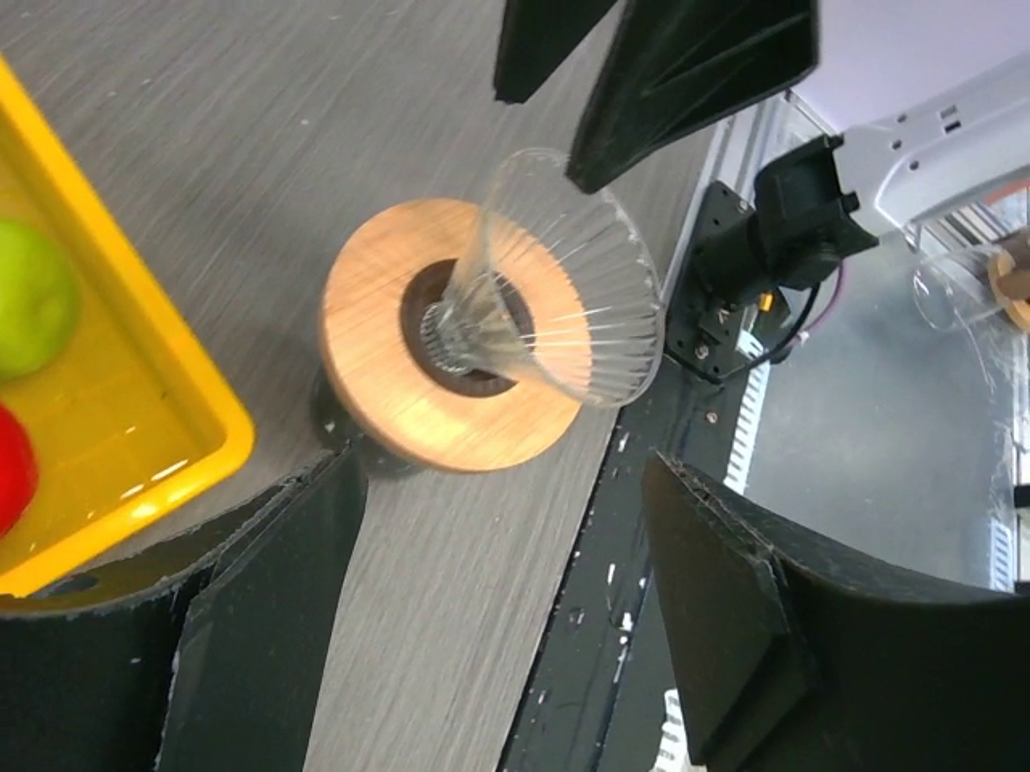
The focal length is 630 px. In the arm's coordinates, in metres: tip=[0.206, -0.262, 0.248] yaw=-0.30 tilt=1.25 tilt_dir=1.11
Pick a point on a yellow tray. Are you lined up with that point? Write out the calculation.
Yellow tray: at (134, 422)
Spot straight below the gripper: (318, 549)
Gap right in the picture: about -0.098 m
Gap up in the picture: about 0.059 m
Picture right, in the arm's axes = (cos(yaw), sin(yaw)) = (cos(-0.30), sin(-0.30)) = (0.955, -0.296)
Picture up, in the arm's axes = (-sin(yaw), cos(yaw)) = (0.296, 0.955)
Move = gap right * picture right + gap up * picture up = -0.098 * (0.955, -0.296) + 0.059 * (0.296, 0.955) = (-0.076, 0.085) m
New position = tip + move = (0.206, -0.262) + (-0.076, 0.085) = (0.130, -0.177) m
Length of the move = sqrt((-0.076)^2 + 0.085^2) = 0.114 m
Lined up (within 0.02 m)? 0.114 >= 0.02, so no
